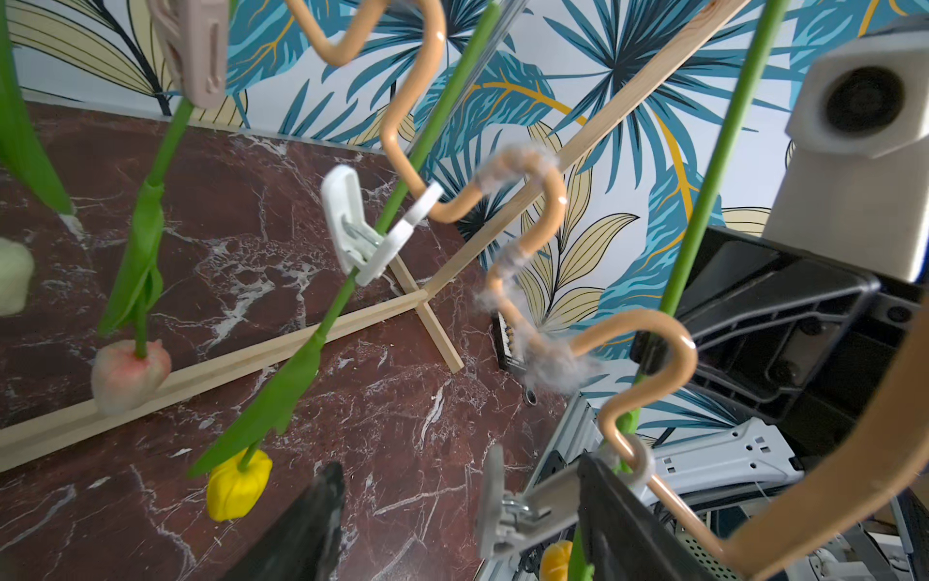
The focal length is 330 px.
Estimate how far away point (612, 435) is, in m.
0.115
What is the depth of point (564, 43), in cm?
67.5
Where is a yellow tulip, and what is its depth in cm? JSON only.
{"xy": [236, 487], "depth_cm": 20.3}
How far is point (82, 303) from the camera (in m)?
0.303
